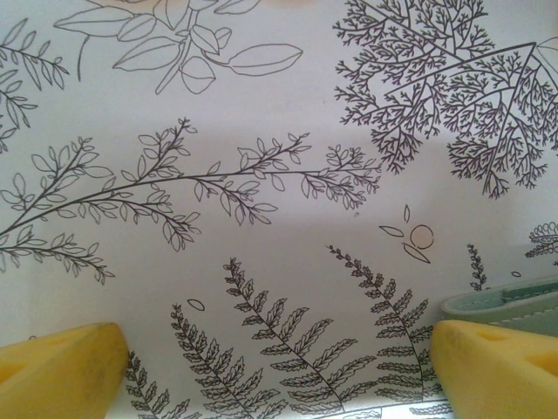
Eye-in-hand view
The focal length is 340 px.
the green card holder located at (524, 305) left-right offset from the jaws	6.2 centimetres to the right
